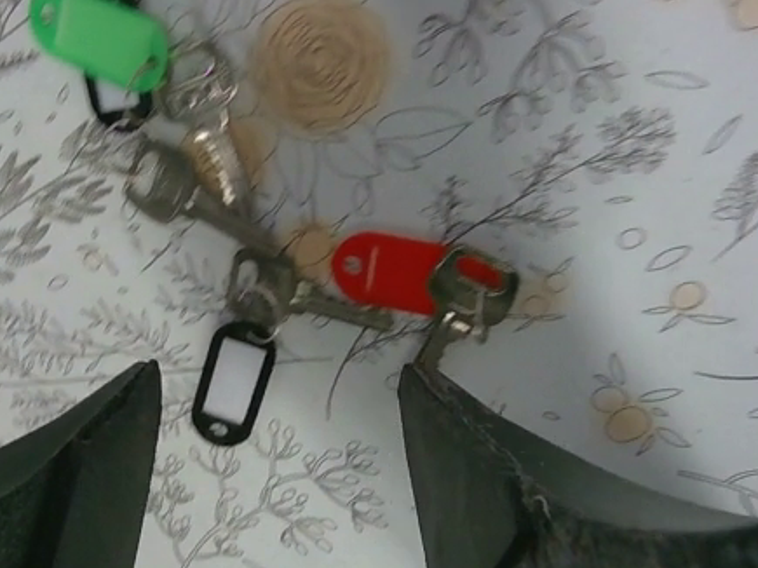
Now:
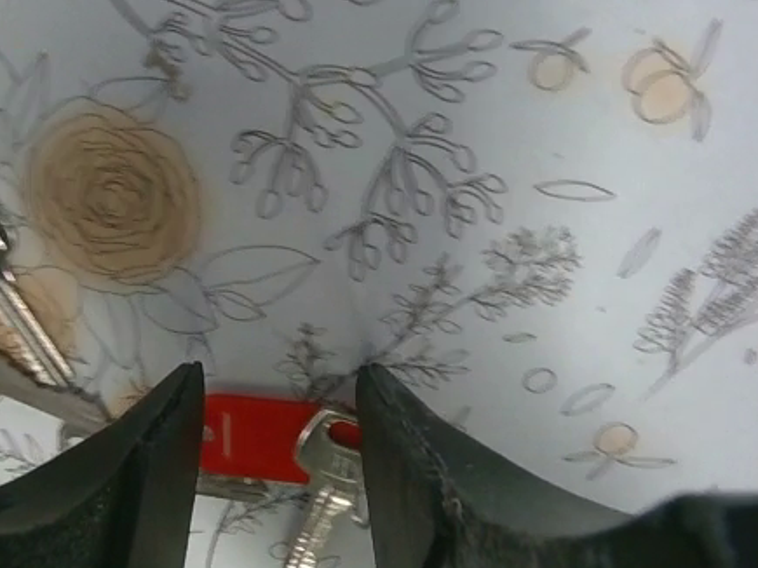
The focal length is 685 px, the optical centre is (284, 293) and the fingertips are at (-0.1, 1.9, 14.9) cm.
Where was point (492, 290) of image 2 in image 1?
[602, 157]
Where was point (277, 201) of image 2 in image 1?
[446, 72]
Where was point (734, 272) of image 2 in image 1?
out of view
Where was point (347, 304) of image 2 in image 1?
[486, 161]
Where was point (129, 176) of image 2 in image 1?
[335, 45]
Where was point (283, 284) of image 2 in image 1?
[439, 141]
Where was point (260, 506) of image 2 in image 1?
[386, 337]
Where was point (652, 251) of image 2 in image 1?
[732, 134]
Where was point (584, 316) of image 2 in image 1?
[673, 184]
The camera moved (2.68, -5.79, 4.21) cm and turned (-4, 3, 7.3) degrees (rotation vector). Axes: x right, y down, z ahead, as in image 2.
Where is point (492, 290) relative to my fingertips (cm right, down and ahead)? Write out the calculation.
Same point in image 1: (602, 157)
Lens distortion: small
With the camera's turn undone = (602, 157) rotated by (4, -3, -7.3) degrees = (542, 73)
Shift in y = 73 - 290 = -217 px
Pixels from centre = 73 - 293 = -220 px
Depth = (focal length · move down - pixels from centre · move ahead) / shift = (685 · (-5.79) - (-220) · 4.21) / (-217) = (-3966.15 - (-926.2)) / (-217) = -3039.95 / (-217) = 14.0 cm
Right of the camera = (x - centre x) · depth / focal length = (492 - 284) · 14.0 / 685 = 4.3 cm
Down from the camera = (y - centre y) · depth / focal length = (290 - 293) · 14.0 / 685 = -0.1 cm
From the fingertips = (right, down, depth) - fingertips = (4.3, -0.1, 14.0) - (-0.1, 1.9, 14.9) = (4.4, -2.0, -0.9) cm
Between the fingers? no
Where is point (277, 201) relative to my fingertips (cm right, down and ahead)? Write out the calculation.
Same point in image 1: (446, 72)
Lens distortion: small
With the camera's turn undone = (446, 72) rotated by (4, -3, -7.3) degrees = (380, 3)
Shift in y = 3 - 201 = -198 px
Pixels from centre = 3 - 293 = -290 px
Depth = (focal length · move down - pixels from centre · move ahead) / shift = (685 · (-5.79) - (-290) · 4.21) / (-198) = (-3966.15 - (-1220.9)) / (-198) = -2745.25 / (-198) = 13.9 cm
Right of the camera = (x - centre x) · depth / focal length = (277 - 284) · 13.9 / 685 = -0.1 cm
Down from the camera = (y - centre y) · depth / focal length = (201 - 293) · 13.9 / 685 = -1.9 cm
From the fingertips = (right, down, depth) - fingertips = (-0.1, -1.9, 13.9) - (-0.1, 1.9, 14.9) = (0.0, -3.8, -1.0) cm
Between the fingers? no
